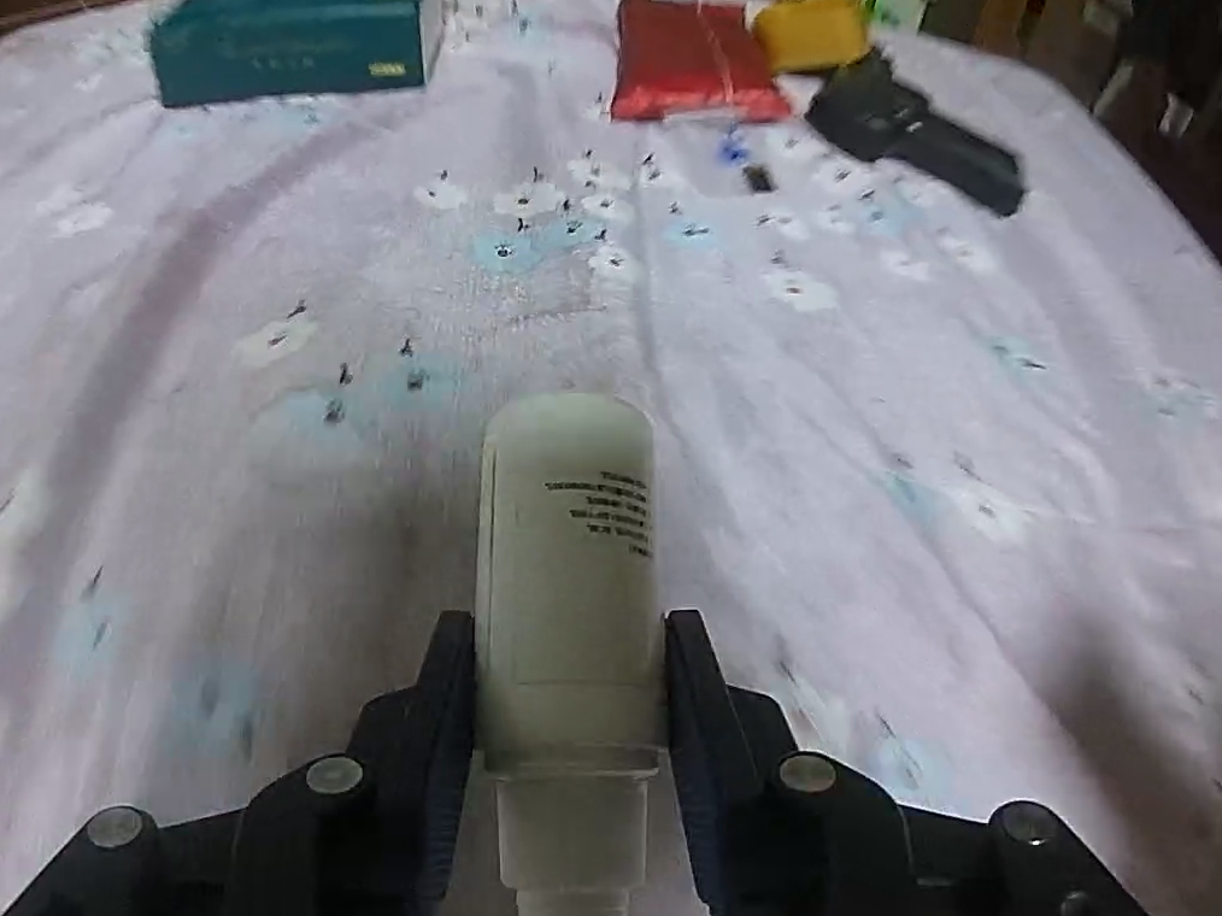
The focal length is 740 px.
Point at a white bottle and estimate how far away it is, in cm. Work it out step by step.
Location: (565, 562)
Opposite edges: (477, 707), (661, 704)
Size in the image = √((661 − 477)² + (707 − 704)²) = 184 px
Physical size ≈ 2.6 cm
Depth = focal length × physical size / size in the image = 740 × 2.6 / 184 = 10.5 cm
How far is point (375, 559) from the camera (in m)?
0.18
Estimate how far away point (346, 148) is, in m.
0.29
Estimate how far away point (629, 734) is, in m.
0.10
